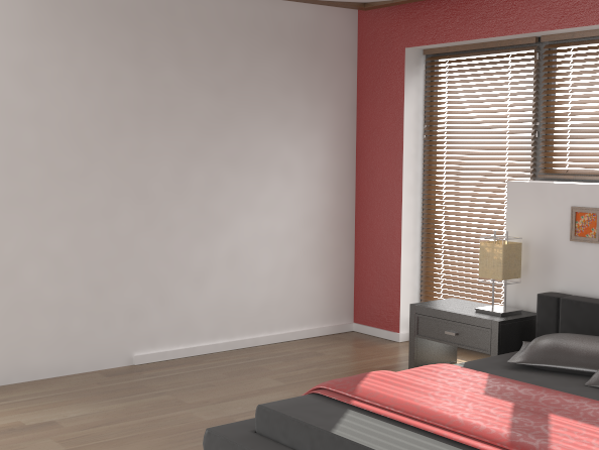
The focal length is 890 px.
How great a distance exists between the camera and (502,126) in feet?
19.5

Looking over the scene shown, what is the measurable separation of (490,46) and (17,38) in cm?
300

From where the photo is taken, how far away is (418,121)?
6.48 meters

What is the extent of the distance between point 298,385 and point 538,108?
2.32 metres

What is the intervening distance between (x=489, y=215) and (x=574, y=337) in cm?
165

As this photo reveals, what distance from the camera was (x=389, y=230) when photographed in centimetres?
655

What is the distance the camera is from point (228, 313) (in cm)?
616

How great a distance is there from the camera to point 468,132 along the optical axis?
616 cm

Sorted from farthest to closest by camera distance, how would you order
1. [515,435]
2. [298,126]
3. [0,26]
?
[298,126] > [0,26] > [515,435]

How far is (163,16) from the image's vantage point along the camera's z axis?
18.7ft

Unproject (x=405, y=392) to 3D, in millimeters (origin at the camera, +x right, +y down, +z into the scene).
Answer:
(453, 716, 3821)

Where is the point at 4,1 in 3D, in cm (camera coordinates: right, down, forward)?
(-168, -127, 504)

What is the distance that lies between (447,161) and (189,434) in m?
2.93

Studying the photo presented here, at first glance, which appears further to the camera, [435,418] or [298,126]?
[298,126]

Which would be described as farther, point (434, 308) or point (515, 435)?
point (434, 308)

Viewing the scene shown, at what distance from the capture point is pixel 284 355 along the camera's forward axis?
19.8 ft

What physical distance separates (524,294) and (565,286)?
0.97ft

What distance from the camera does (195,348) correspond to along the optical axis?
599 centimetres

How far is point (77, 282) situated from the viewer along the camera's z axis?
544 centimetres

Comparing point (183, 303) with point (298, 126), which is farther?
point (298, 126)

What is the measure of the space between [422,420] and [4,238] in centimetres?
281

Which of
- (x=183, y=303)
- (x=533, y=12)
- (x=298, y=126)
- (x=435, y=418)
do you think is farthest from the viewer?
(x=298, y=126)

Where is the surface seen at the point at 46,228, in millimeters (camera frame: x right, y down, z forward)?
(-1509, 21, 5293)
